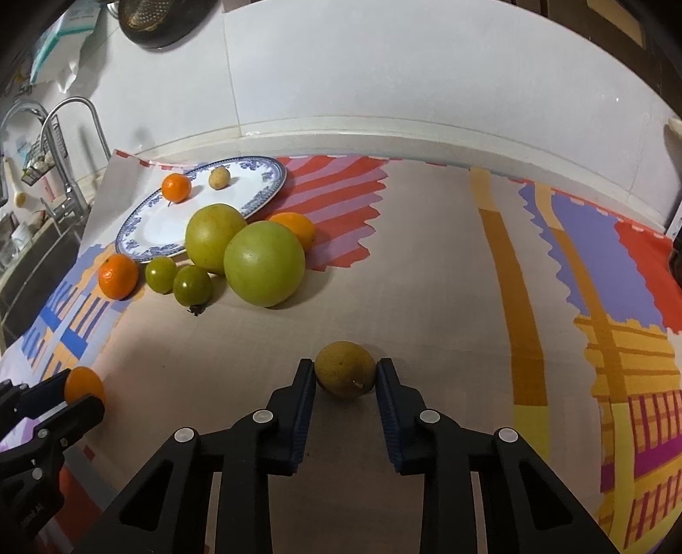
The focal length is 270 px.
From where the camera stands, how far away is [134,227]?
0.25m

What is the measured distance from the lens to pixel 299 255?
147 mm

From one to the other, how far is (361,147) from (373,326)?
0.24 m

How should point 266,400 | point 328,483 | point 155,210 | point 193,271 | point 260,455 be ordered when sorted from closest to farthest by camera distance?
point 260,455
point 328,483
point 266,400
point 193,271
point 155,210

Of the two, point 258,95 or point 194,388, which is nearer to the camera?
point 194,388

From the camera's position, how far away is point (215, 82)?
0.886ft

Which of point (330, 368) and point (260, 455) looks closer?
point (260, 455)

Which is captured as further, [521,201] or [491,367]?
[521,201]

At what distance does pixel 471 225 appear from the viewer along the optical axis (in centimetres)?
21.4

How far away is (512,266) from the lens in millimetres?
176

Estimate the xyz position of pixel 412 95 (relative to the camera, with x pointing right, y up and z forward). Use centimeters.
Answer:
(7.9, 20.9, 24.7)

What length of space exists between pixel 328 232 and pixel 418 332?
0.11 m

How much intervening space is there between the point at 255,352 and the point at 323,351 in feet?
0.16

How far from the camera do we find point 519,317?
0.472 ft

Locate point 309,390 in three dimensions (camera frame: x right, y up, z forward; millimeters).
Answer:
(-12, -43, 95)

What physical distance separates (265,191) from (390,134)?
158 mm

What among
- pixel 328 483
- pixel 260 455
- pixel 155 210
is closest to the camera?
pixel 260 455

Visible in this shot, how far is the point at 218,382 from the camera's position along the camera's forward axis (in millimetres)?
126

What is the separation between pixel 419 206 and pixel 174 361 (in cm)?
23.3

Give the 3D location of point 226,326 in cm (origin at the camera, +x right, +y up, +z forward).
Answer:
(-7.1, -3.0, 15.3)

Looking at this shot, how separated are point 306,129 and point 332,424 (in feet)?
1.07

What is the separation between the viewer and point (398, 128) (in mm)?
277

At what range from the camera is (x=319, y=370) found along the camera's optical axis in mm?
108
